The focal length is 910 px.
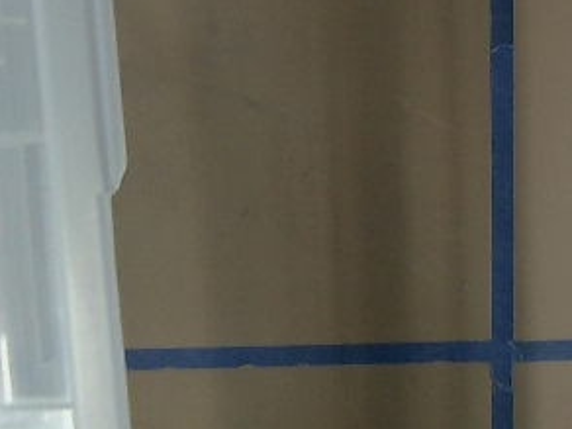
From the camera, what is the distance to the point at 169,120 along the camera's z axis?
394 mm

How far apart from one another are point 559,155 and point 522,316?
2.90 inches

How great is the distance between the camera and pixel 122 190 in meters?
0.400

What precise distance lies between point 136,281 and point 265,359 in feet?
0.221

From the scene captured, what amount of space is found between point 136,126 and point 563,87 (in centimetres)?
18.4

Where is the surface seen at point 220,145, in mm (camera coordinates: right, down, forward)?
(-28, -30, 395)

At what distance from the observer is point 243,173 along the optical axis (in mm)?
396

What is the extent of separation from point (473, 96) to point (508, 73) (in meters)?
0.018

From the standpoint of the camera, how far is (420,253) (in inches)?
15.70

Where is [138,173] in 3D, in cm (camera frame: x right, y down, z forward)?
(-6.4, -1.8, 39.9)

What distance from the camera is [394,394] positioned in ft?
1.348

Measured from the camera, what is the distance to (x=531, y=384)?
1.335 feet

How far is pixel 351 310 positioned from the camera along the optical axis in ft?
1.329

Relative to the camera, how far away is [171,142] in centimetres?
39.6

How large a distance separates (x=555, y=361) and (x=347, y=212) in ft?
0.381

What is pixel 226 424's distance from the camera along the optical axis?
41.8 cm

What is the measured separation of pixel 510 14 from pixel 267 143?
11.7cm

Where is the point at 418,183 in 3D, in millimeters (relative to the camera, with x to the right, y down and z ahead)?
(58, -14, 393)
